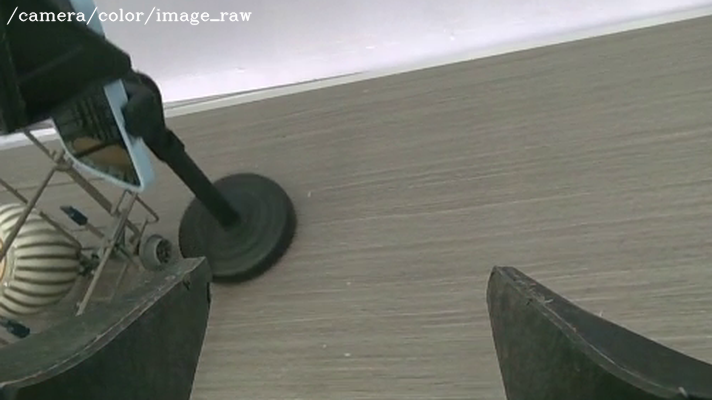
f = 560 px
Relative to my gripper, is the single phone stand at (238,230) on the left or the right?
left

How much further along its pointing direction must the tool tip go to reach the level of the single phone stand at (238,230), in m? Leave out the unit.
0.231

